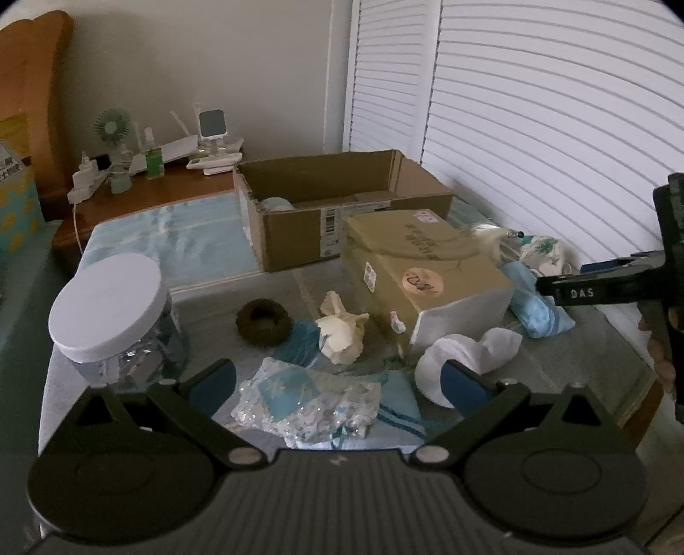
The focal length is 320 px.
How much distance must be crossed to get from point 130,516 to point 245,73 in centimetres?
101.2

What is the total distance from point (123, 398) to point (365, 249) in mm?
208

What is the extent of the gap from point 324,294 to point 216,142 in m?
0.636

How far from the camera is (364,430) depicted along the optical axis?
0.153m

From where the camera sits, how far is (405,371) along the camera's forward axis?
0.225 meters

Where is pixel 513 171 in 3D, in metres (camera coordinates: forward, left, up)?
(0.388, -0.253, 0.166)

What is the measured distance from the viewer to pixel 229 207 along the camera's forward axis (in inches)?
16.31

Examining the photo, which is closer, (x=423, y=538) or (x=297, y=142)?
(x=423, y=538)

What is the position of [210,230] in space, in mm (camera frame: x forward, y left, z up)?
(369, 159, 70)

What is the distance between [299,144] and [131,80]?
0.594 metres

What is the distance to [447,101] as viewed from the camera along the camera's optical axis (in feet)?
1.532

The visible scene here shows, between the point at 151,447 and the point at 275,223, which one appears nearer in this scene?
the point at 151,447

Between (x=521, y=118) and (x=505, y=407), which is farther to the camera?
(x=521, y=118)

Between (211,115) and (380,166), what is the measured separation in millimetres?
486

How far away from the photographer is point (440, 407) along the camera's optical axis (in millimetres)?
203

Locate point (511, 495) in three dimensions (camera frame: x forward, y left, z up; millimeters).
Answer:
(42, -31, -38)

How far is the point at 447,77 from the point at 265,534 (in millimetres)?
609

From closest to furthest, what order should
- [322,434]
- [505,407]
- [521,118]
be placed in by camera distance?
1. [505,407]
2. [322,434]
3. [521,118]

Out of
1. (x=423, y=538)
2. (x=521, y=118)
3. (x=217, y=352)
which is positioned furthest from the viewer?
(x=521, y=118)

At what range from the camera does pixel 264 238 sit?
0.921ft

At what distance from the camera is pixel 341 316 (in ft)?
0.751

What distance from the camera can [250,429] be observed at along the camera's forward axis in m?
0.188

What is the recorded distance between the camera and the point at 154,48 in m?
0.589
